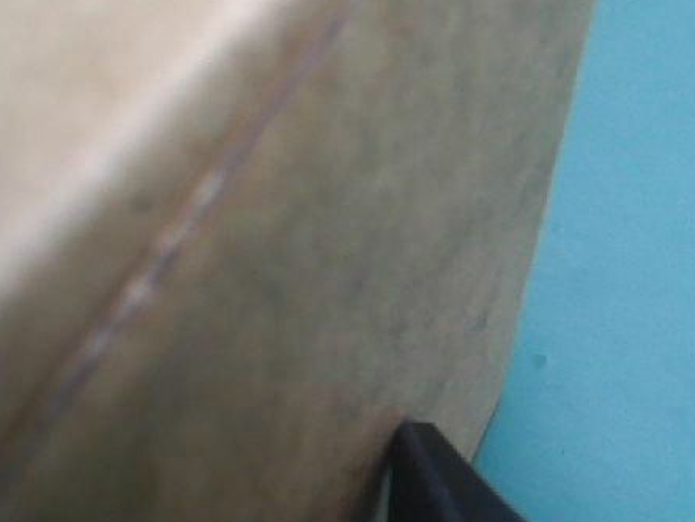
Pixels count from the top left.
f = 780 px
Is distance camera to the spot at pixel (339, 185) smaller than 13 centimetres? Yes.
Tell me the distance from the viewpoint to the spot at pixel (498, 451). I need it in cm. Number only. 21.9
How far is the spot at pixel (323, 519) from the spot at pixel (443, 158), in cm? Number only. 4.7
quick check: the spot at pixel (267, 152) or the spot at pixel (355, 333) closer to cam? spot at pixel (267, 152)
How far does the camera sit from the spot at pixel (396, 246), in cm? Number only. 8.4
dist the spot at pixel (498, 451) to the spot at pixel (339, 185), in cm? Number only. 17.1
how far away is the spot at pixel (443, 158) from the camera in this shot
I need it in cm. Number only. 8.7
Please tell me the depth of the spot at pixel (323, 519) as seen from the camera. I need it in cm. Number only. 9.8
